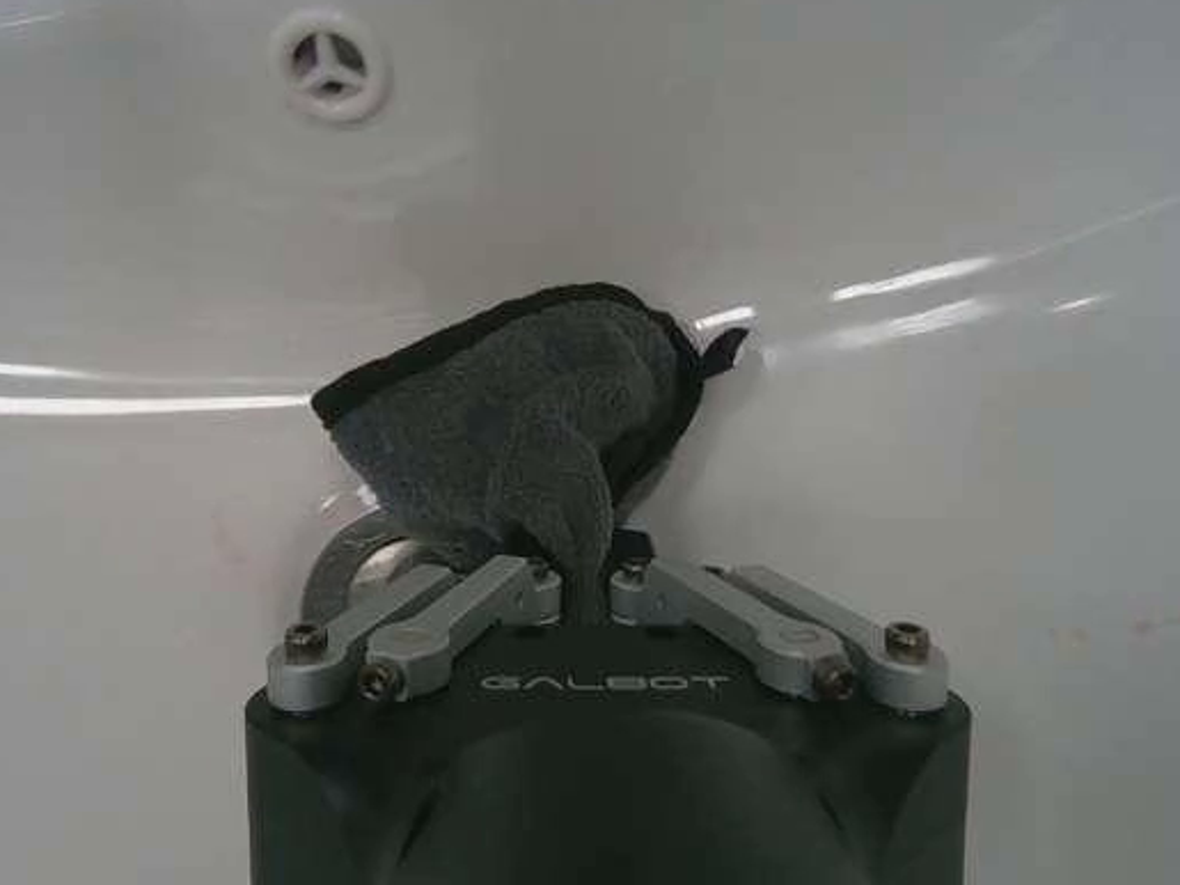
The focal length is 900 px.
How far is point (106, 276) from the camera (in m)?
0.250
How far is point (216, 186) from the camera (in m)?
0.233
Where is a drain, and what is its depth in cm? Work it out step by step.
Position in the image: (328, 60)
Edge pixels: (305, 12), (355, 120)
Size in the image = sqrt((355 - 305)**2 + (120 - 12)**2) = 119 px
True size ~ 2.7 cm
Depth = focal length * true size / size in the image = 900 * 2.7 / 119 = 20.4 cm
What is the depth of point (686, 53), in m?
0.201
